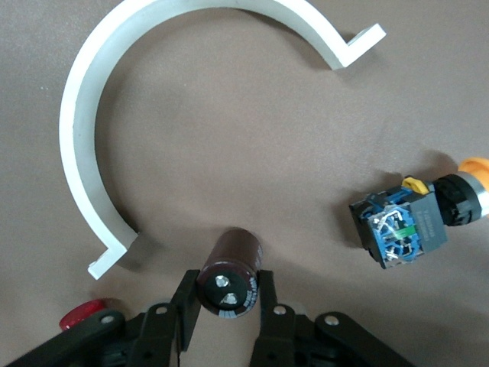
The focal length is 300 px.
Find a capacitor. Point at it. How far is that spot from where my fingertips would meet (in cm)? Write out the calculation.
Where the fingertips would meet: pixel (228, 298), depth ≈ 16.4 cm
Capacitor: pixel (228, 277), depth ≈ 13.4 cm
Ahead = object depth − fingertip depth = 13.4 − 16.4 = -3.0 cm
Right of the fingertips ≈ 0.2 cm
Down from the fingertips ≈ -2.1 cm
Distance = √(ahead² + right² + down²) = √((-3.0)² + 0.2² + (-2.1)²) = 3.7 cm
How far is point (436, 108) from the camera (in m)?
0.178
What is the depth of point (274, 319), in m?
0.113
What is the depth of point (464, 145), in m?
0.184
